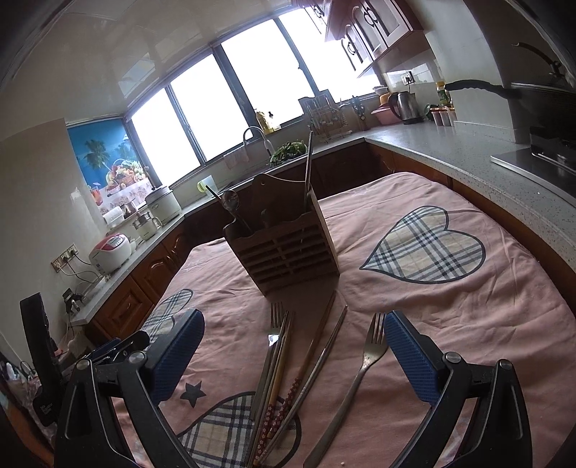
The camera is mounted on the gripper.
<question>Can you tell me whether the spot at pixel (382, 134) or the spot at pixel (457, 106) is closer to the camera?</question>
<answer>the spot at pixel (457, 106)</answer>
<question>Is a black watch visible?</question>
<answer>no</answer>
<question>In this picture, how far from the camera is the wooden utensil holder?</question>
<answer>13.0 inches</answer>
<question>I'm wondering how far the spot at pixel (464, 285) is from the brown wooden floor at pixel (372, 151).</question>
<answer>I can't see the brown wooden floor here.</answer>
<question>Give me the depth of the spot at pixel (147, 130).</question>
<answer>73.9 inches</answer>
